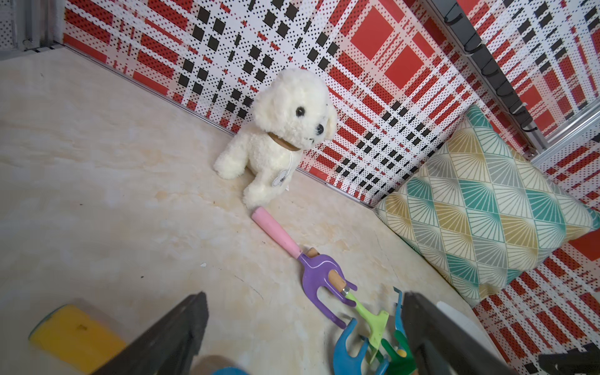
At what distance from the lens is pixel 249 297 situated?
10.55 inches

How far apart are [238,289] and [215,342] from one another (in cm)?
5.8

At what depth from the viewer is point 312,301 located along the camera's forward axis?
31.7 cm

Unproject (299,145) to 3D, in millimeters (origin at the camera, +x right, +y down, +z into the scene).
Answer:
(-5, -60, 338)

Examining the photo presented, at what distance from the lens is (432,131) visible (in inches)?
24.94

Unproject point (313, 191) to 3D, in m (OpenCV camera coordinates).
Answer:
(0.028, 0.014, 0.561)

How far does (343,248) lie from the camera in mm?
463

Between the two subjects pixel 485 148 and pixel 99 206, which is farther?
pixel 485 148

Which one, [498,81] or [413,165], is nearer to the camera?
[498,81]

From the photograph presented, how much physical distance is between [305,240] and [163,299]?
0.792 ft

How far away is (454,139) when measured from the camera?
604 millimetres

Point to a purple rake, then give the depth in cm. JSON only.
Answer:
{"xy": [316, 275], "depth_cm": 33.3}

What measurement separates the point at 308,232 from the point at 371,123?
0.360 m

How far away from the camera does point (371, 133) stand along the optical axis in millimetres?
622

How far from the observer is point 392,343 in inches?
14.15

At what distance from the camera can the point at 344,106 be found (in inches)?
22.18

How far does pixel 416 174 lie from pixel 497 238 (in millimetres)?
253

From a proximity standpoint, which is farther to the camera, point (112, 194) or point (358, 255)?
point (358, 255)
